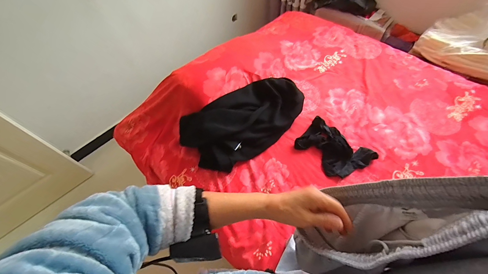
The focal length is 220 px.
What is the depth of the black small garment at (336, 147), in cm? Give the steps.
Endpoints: (307, 129), (367, 166)
Actual size ≈ 32.2 cm
Apparent size = √((367 − 307)² + (166 − 129)²) = 70 px
Distance from the camera = focal length × actual size ÷ apparent size = 220 × 32.2 ÷ 70 = 101.2 cm
